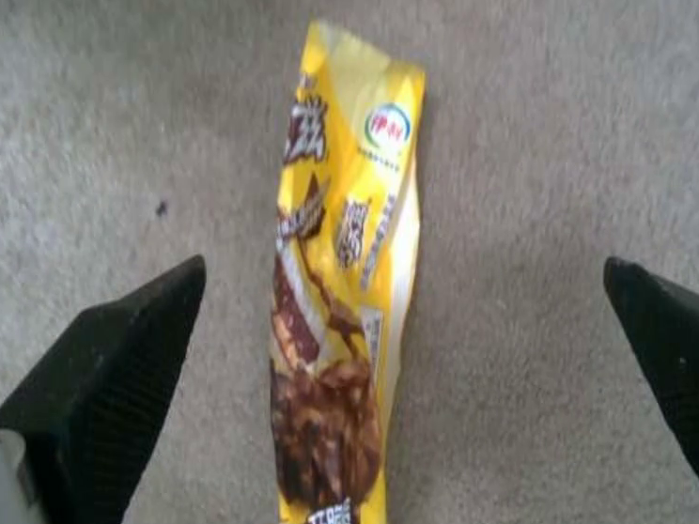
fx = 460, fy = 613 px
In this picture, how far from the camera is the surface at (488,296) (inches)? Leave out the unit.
9.2

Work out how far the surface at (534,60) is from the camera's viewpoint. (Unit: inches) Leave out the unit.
9.5

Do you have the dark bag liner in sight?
no

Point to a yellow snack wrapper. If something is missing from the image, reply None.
(340,279)

